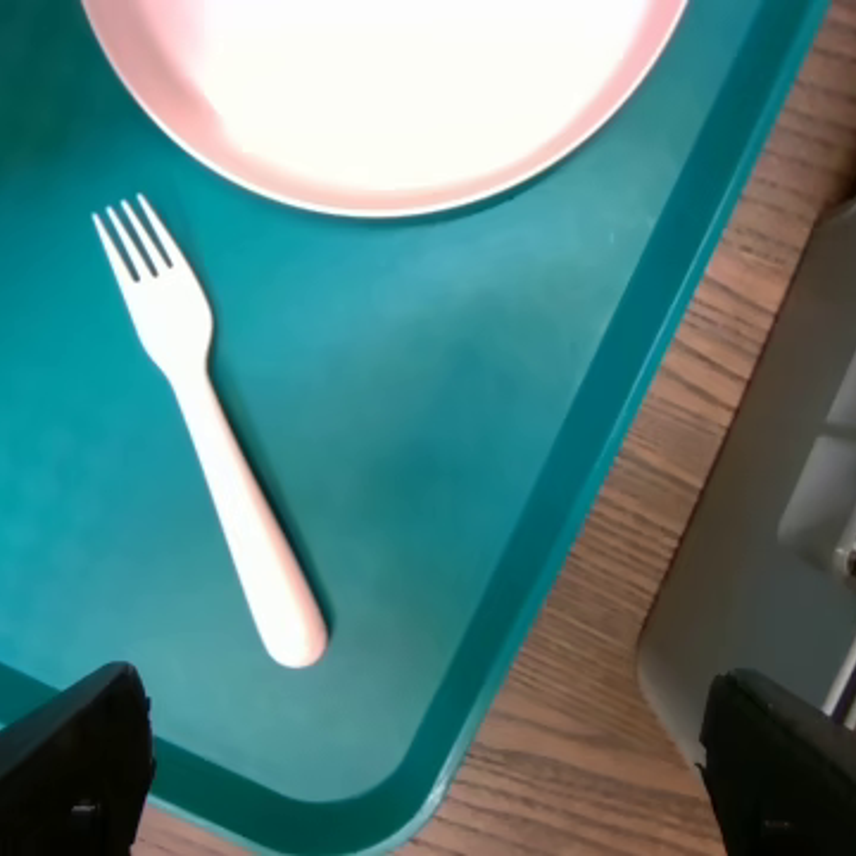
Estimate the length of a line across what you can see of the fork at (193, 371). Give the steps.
Actual size ≈ 16.4 cm
Endpoints: (125, 199), (310, 663)
Size in pixels = √((310 − 125)² + (663 − 199)²) = 500 px
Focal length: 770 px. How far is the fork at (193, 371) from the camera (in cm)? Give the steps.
Depth = focal length × actual size / size in pixels = 770 × 16.4 / 500 = 25.3 cm
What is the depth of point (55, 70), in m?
0.249
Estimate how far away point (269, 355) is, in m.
0.254
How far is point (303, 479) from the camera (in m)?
0.258
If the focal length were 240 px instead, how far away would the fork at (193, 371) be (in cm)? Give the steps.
Depth = focal length × actual size / size in pixels = 240 × 16.4 / 500 = 7.9 cm
